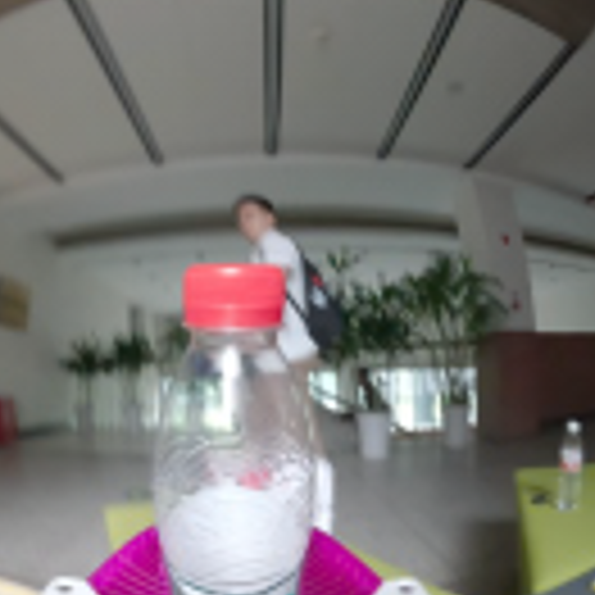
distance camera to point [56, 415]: 5.31 m
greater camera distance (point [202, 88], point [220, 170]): point [220, 170]
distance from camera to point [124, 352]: 5.53 m
